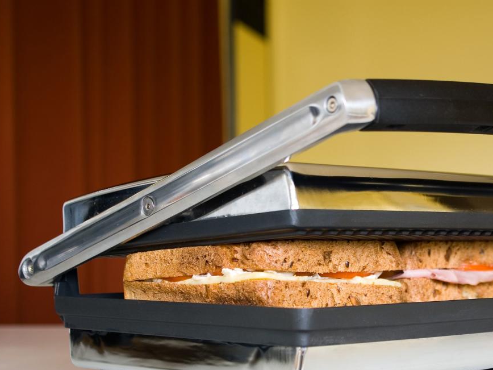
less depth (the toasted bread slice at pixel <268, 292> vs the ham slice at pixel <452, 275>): toasted bread slice
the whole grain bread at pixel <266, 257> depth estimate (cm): 60.6
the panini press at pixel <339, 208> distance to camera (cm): 58.3
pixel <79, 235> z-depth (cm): 65.6
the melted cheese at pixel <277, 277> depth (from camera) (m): 0.612
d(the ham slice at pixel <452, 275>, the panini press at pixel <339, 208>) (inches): 5.5
